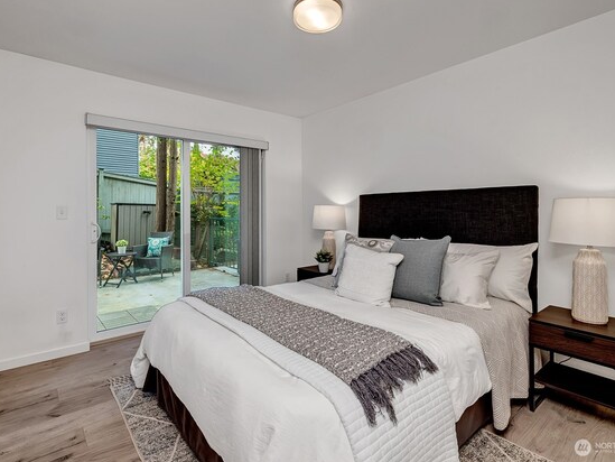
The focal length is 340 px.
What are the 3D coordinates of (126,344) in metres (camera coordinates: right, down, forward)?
(-1.67, 1.05, 3.15)

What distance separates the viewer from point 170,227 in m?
3.69

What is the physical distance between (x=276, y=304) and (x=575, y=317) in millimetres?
1776

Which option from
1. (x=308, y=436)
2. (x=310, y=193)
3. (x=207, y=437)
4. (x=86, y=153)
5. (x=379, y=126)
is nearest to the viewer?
(x=308, y=436)

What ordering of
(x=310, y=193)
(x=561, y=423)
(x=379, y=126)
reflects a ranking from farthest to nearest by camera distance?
1. (x=310, y=193)
2. (x=379, y=126)
3. (x=561, y=423)

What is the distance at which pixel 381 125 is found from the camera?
3.53 meters

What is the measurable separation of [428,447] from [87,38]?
3.20 metres

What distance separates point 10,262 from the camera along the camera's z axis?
104 inches

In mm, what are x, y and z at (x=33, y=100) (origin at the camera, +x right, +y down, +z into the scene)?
(-2202, -1047, 2702)

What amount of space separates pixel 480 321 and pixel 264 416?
4.47ft

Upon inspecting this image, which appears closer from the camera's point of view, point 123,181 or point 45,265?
point 45,265

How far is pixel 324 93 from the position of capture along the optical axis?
11.7 ft

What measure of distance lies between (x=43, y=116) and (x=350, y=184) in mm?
2897

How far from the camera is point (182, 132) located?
11.3 ft

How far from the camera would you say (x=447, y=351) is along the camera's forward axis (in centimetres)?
163

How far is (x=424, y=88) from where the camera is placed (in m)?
3.15

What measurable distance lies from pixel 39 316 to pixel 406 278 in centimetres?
293

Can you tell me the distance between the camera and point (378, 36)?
243 centimetres

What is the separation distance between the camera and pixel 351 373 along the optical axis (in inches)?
51.0

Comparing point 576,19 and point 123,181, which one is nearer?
point 576,19

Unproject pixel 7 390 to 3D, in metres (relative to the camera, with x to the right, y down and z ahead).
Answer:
(-2.07, 1.10, 2.33)

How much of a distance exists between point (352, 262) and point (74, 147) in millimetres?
2546

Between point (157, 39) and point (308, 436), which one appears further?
point (157, 39)
